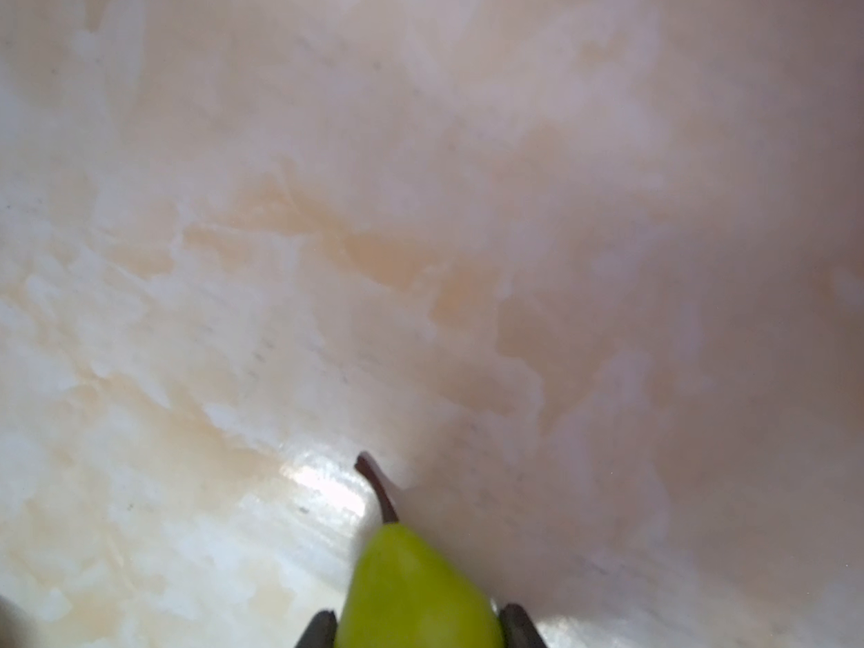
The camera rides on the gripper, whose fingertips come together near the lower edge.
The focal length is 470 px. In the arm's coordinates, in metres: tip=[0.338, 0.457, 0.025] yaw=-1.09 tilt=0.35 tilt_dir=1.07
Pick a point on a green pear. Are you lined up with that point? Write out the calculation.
Green pear: pixel (413, 647)
Spot straight below the gripper: (416, 634)
Error right in the picture ≈ 0.002 m
Error up in the picture ≈ 0.010 m (measured in the arm's xy plane; from this camera angle, the point appears below the landing spot)
Picture right, in the arm's axes = (cos(yaw), sin(yaw)) = (cos(-1.09), sin(-1.09)) = (0.462, -0.887)
Picture up, in the arm's axes = (-sin(yaw), cos(yaw)) = (0.887, 0.462)
Move = error right × picture right + error up × picture up = 0.002 × (0.462, -0.887) + 0.010 × (0.887, 0.462) = (0.010, 0.003) m
New position = tip + move = (0.338, 0.457) + (0.010, 0.003) = (0.348, 0.460) m
Distance to move = √(0.010² + 0.003²) = 0.010 m
Lined up (within 0.02 m)? 0.010 < 0.02, so yes
